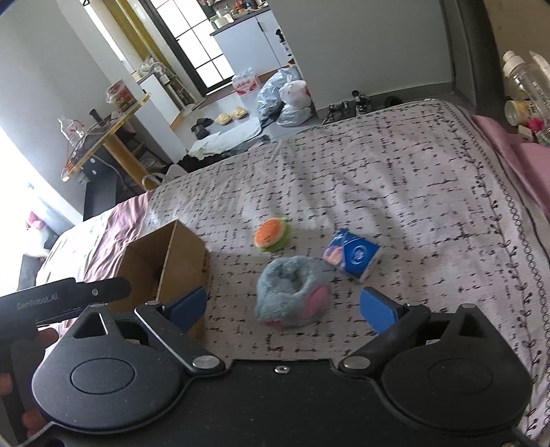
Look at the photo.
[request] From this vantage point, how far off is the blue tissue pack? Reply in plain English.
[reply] The depth is 12.2 inches.
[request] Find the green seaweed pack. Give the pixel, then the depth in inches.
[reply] I can't find the green seaweed pack in this picture.
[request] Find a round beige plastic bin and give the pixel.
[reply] I don't see the round beige plastic bin anywhere in the frame.
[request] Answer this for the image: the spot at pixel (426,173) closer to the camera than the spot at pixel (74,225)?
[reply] Yes.
